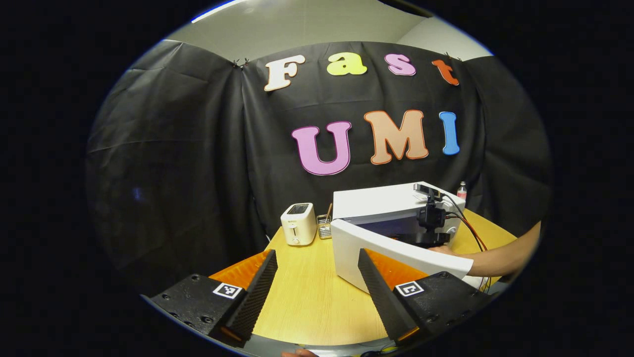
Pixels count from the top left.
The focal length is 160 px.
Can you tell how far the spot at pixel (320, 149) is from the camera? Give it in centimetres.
77.5 cm
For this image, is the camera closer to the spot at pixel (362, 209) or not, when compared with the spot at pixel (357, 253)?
nope
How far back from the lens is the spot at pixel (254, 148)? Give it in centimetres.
80.3 cm
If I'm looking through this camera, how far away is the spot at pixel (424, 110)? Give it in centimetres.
63.9 cm
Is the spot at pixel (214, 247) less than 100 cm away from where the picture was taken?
yep
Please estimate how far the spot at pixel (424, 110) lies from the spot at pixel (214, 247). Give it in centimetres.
132.9 cm
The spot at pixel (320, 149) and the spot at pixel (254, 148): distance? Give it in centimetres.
36.0 cm
